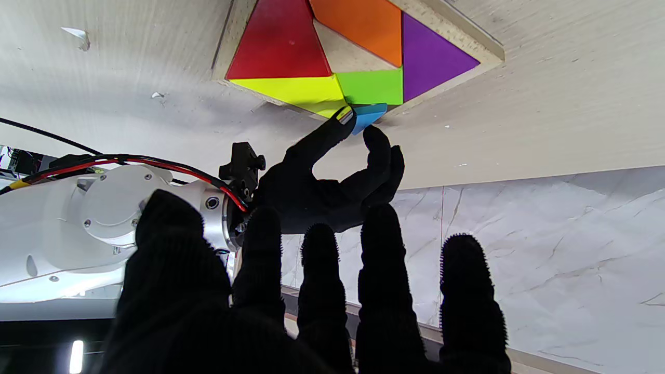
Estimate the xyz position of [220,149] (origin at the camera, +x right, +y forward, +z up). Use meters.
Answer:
(-0.179, 0.485, 0.076)

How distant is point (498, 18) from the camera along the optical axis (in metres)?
0.16

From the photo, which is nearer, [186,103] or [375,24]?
[375,24]

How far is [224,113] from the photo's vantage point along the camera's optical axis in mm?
341

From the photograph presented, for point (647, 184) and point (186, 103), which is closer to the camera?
point (186, 103)

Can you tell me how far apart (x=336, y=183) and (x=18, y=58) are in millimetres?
333

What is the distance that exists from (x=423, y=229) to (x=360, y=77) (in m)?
0.46

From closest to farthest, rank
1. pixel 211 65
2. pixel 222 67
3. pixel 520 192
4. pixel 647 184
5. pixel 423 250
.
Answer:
1. pixel 222 67
2. pixel 211 65
3. pixel 647 184
4. pixel 520 192
5. pixel 423 250

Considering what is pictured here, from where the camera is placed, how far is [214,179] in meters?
0.27

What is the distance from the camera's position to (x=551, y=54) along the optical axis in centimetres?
18.6

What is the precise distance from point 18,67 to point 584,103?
0.54 meters

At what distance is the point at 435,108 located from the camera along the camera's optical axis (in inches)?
10.65

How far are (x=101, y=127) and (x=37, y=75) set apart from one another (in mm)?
152

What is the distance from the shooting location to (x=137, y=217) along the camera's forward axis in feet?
0.81

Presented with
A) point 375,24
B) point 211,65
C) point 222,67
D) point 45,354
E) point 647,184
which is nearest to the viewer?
point 375,24

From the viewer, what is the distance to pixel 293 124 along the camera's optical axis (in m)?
0.35

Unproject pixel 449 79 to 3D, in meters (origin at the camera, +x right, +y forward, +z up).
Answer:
(0.091, 0.207, 0.083)

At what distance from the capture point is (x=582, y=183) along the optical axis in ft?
1.41

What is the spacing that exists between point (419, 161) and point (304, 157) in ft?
0.77

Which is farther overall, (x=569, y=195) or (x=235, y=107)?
(x=569, y=195)

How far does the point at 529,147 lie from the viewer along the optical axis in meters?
0.32

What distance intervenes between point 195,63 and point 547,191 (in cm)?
53.2

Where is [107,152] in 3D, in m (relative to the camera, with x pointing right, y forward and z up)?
(-0.459, 0.595, 0.087)
